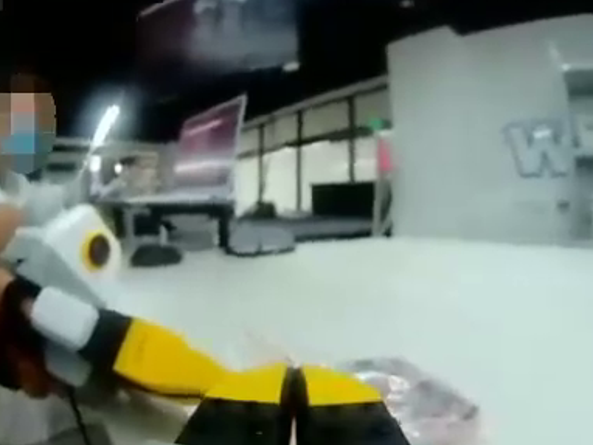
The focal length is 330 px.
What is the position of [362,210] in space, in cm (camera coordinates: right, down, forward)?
(69.1, -12.8, 340.7)

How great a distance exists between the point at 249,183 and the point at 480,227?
12.935 ft

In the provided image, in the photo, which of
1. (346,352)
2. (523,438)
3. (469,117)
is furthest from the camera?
(469,117)

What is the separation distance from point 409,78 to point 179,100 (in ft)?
8.793

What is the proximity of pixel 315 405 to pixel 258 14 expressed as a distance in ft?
2.785

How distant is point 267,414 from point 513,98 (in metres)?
3.024

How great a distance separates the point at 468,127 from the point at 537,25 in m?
1.246

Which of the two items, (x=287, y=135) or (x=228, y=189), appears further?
(x=287, y=135)

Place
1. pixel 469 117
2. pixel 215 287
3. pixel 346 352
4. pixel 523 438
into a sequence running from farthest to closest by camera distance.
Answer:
1. pixel 469 117
2. pixel 215 287
3. pixel 346 352
4. pixel 523 438

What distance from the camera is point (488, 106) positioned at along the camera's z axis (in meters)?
2.378

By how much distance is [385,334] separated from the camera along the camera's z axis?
27.6 cm

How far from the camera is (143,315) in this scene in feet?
0.952

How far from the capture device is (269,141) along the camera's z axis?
5.241m

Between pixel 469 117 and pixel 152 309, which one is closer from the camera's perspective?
pixel 152 309

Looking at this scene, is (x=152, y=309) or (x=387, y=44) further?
(x=387, y=44)

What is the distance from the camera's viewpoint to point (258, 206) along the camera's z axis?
9.601ft

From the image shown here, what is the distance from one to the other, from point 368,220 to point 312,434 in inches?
117.00

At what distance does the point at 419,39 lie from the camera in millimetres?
2748

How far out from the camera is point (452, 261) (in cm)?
68.0

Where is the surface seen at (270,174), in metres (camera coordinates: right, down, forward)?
(-0.404, -0.766, 5.213)

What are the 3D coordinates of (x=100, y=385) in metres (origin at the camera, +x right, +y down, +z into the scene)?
(-0.111, 0.095, 0.148)

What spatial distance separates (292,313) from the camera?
1.095ft

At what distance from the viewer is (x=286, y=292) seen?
416 millimetres
